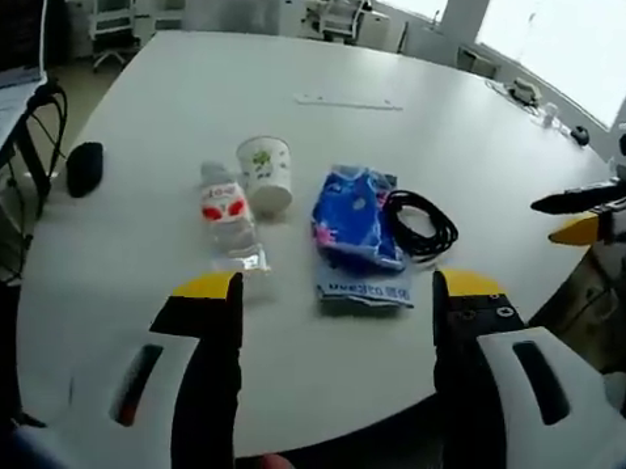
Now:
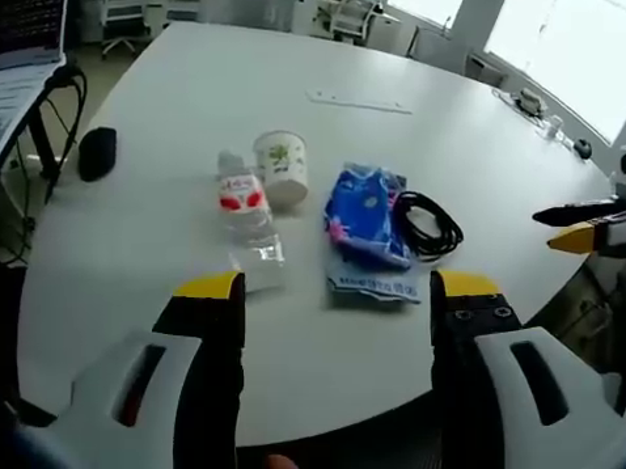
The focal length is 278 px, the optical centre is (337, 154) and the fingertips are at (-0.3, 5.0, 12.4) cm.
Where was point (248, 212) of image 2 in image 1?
[230, 221]
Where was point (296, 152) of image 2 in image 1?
[280, 157]
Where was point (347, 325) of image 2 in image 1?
[339, 333]
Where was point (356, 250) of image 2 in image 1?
[345, 255]
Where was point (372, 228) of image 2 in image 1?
[361, 231]
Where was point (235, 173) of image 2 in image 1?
[216, 182]
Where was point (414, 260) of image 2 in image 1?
[408, 261]
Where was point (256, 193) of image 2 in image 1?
[239, 202]
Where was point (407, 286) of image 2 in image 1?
[401, 289]
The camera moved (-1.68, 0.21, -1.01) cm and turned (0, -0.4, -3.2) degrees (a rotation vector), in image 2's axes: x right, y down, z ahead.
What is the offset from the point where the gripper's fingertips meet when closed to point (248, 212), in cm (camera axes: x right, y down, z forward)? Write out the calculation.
Match in image 1: (230, 221)
Lens distortion: too large to triangulate
Estimated depth ≈ 25.4 cm
Right of the camera ≈ -8.7 cm
Down from the camera ≈ 5.7 cm
From the fingertips = (right, down, depth) − fingertips = (-8.7, 5.7, 25.4) − (-0.3, 5.0, 12.4) = (-8.4, 0.7, 13.0) cm
Between the fingers? no
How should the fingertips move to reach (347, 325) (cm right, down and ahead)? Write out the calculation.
Match in image 1: (339, 333)
Lens distortion: too large to triangulate
Estimated depth ≈ 23.6 cm
Right of the camera ≈ 1.0 cm
Down from the camera ≈ 16.9 cm
From the fingertips = (right, down, depth) − fingertips = (1.0, 16.9, 23.6) − (-0.3, 5.0, 12.4) = (1.3, 11.9, 11.2) cm
Between the fingers? no
